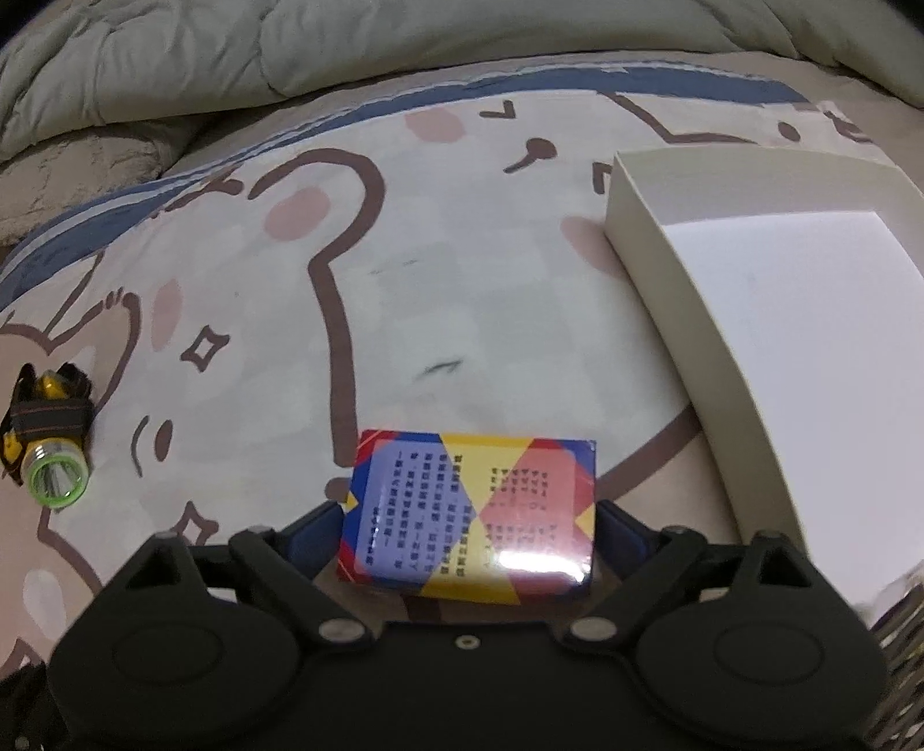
Measure the width of the glossy rectangular card box at x=470, y=513 from the image. Reply in plain English.

My estimate is 5.2 centimeters.

Distance of the glossy rectangular card box at x=470, y=513 from the lens? Reply in plain English.

The glossy rectangular card box at x=470, y=513 sits about 12.6 centimeters away.

